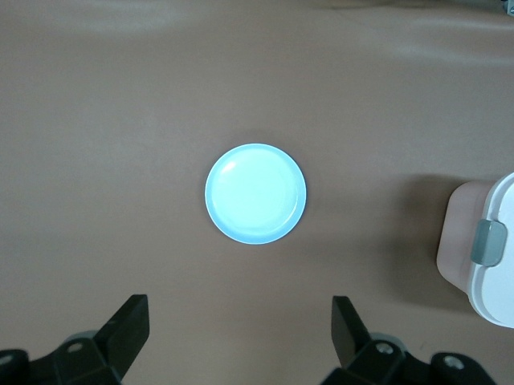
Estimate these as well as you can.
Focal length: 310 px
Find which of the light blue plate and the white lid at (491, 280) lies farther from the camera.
light blue plate

